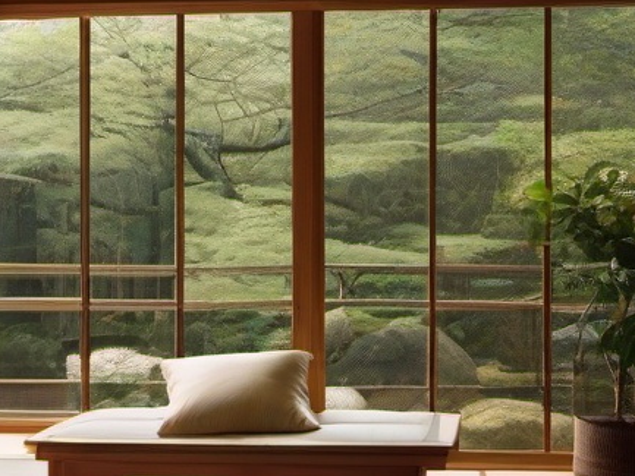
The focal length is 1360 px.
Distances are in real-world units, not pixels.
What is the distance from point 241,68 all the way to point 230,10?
0.31 meters

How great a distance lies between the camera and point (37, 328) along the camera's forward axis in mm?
7663

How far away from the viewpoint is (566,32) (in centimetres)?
733

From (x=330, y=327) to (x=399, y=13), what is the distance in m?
1.70

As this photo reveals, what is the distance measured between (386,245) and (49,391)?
2.09m

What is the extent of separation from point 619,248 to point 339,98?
2.00 metres

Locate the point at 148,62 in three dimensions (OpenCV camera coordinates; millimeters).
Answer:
(-937, -975, 7594)

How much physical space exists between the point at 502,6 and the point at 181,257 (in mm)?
2146

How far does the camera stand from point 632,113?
7.24 metres

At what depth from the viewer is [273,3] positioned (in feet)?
24.5

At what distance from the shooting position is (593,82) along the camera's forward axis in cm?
727

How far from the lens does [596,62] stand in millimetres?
7277

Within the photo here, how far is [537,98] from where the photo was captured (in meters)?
7.30

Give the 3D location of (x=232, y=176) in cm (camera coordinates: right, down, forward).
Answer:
(-47, -34, 751)

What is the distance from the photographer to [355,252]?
740 cm

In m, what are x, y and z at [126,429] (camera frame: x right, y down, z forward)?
(-0.85, 0.86, 6.03)

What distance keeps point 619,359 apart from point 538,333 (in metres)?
1.23

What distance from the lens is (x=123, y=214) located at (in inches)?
299
